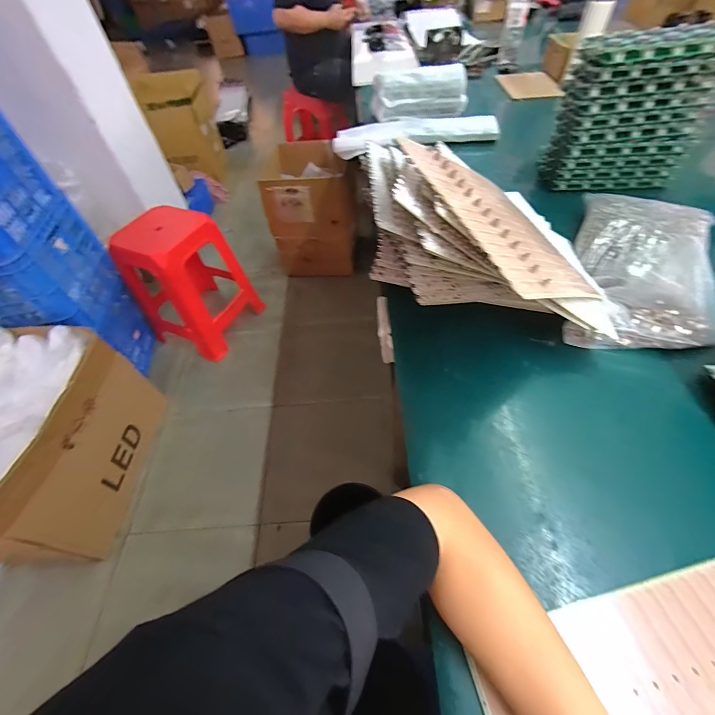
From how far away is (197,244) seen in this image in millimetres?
1210

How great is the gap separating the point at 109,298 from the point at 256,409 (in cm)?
69.9

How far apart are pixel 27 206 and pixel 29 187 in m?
0.07

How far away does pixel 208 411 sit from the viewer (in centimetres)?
139.3

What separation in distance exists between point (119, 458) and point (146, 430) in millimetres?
124

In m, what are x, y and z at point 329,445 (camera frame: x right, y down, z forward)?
(-0.103, 0.323, 1.264)

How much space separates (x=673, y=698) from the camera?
0.839 feet

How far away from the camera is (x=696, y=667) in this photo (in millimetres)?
268

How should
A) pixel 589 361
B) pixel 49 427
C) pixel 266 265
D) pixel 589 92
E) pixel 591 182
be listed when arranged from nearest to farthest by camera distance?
1. pixel 589 361
2. pixel 589 92
3. pixel 591 182
4. pixel 49 427
5. pixel 266 265

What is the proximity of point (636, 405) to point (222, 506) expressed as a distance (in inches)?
50.87

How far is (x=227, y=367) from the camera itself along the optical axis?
1.51 metres

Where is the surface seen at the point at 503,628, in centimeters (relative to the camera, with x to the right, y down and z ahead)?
(10.7, 20.0, 25.3)

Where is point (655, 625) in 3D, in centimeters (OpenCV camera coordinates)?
(24.7, 22.3, 28.5)

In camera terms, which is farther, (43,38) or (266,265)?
(266,265)

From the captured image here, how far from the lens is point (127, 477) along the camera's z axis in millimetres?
1138

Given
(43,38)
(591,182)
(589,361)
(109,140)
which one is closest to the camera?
(589,361)

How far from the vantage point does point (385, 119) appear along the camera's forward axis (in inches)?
39.84

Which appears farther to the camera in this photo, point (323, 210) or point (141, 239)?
point (323, 210)

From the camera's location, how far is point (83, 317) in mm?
1192

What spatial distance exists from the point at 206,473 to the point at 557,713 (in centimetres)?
129.7

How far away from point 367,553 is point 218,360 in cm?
143.7

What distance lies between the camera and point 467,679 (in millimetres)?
272

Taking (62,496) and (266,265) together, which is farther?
(266,265)
